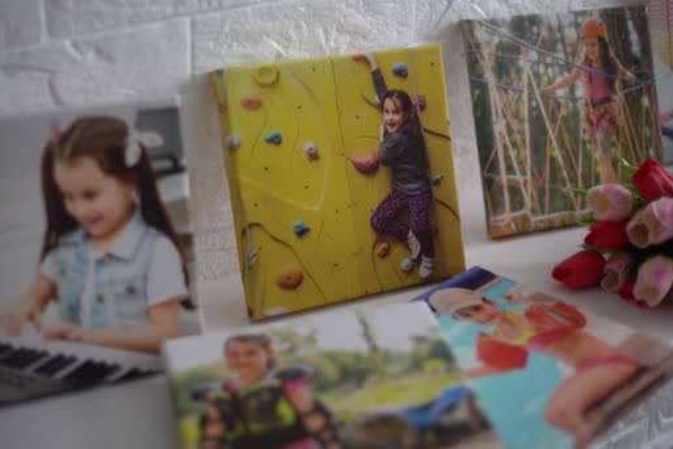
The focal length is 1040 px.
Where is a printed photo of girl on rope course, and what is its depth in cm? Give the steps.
Location: (559, 112)
Edges: (507, 235), (601, 9)
Size in pixels = √((601 − 507)² + (235 − 9)²) = 245 px
True size ≈ 27.0 cm
Distance from the camera = focal length × true size / size in pixels = 1040 × 27.0 / 245 = 114.6 cm
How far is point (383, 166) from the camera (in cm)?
103.5
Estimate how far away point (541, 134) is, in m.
1.144
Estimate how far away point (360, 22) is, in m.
1.091
